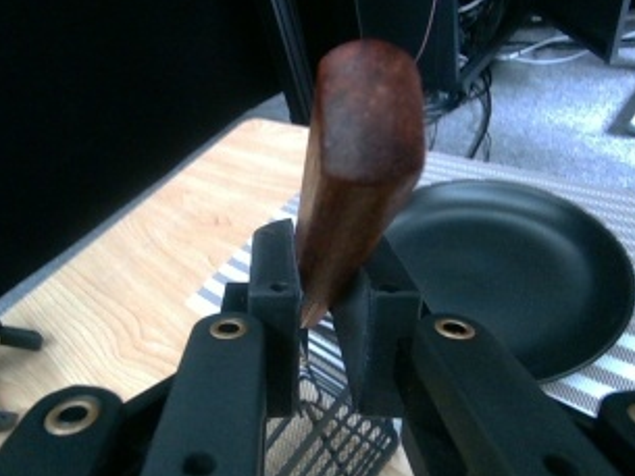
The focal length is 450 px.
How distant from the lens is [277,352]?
7.8 cm

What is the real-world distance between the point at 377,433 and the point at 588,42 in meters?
1.51

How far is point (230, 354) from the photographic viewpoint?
64 millimetres

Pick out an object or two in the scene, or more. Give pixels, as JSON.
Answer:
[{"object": "wooden-handled utensil", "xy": [361, 146]}]

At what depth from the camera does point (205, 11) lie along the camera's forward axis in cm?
124.6

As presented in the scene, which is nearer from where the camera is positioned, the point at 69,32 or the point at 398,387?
the point at 398,387

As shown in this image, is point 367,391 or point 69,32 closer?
point 367,391

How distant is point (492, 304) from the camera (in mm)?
360

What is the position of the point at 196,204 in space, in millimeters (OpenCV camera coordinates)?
(-153, -42, 560)

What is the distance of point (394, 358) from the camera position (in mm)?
81

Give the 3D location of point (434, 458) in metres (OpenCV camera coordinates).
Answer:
(0.017, 0.032, 0.068)

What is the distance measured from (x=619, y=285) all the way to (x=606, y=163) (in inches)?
42.95

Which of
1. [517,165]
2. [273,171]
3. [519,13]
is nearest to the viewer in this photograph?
[273,171]

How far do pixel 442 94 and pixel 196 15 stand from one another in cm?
84.3

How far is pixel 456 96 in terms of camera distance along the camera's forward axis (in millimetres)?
1565

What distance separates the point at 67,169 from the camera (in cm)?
104.6

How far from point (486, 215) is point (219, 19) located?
116.2 centimetres

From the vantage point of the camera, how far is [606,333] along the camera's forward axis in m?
0.31
